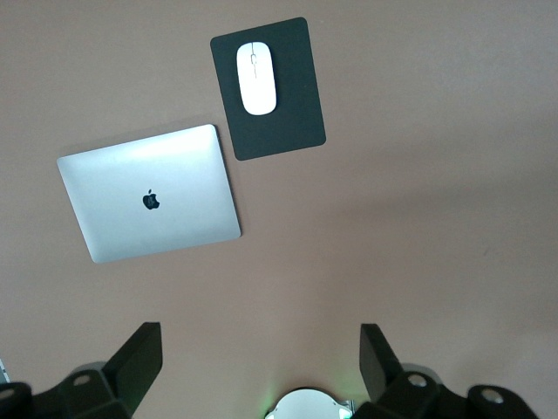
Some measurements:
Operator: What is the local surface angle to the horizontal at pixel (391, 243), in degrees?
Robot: about 0 deg
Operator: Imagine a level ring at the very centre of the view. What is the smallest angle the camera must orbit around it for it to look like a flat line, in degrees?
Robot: about 76 deg
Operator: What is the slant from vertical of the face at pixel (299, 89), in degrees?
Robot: about 89 deg
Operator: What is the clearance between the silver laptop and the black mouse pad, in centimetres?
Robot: about 2.1 centimeters
